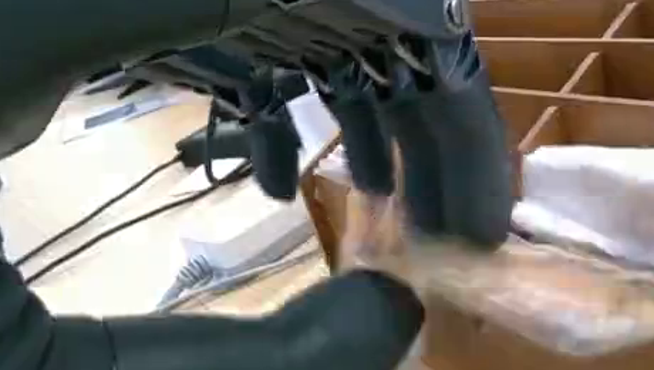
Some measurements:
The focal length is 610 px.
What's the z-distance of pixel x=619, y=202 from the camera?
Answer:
Pixel x=619, y=202 is at a depth of 13.1 cm.
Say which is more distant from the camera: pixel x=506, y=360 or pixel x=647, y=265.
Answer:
Looking at pixel x=506, y=360 and pixel x=647, y=265, the one further back is pixel x=506, y=360.
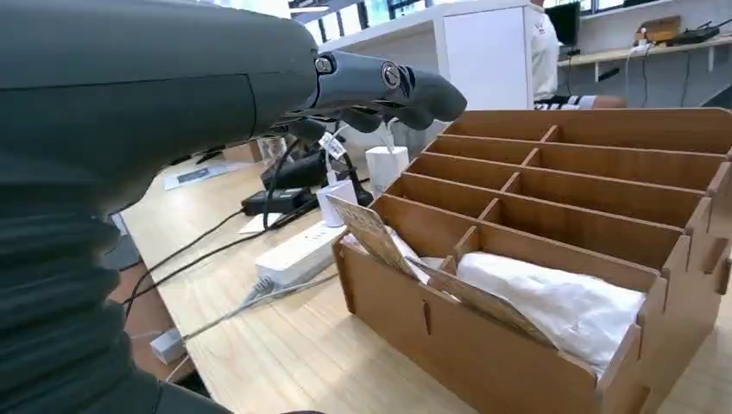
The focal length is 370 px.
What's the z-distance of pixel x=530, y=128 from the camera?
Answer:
Pixel x=530, y=128 is at a depth of 27.7 cm.
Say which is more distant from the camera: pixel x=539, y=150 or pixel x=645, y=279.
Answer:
Looking at pixel x=539, y=150 and pixel x=645, y=279, the one further back is pixel x=539, y=150.
